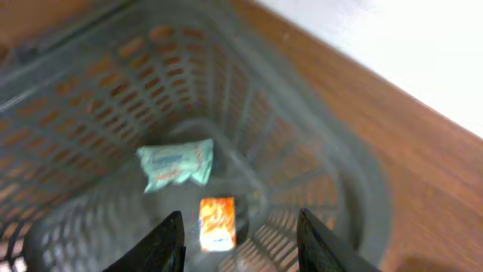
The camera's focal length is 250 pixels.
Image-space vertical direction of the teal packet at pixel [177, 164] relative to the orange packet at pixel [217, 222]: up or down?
up

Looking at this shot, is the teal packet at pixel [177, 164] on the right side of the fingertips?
no

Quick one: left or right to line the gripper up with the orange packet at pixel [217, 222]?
left

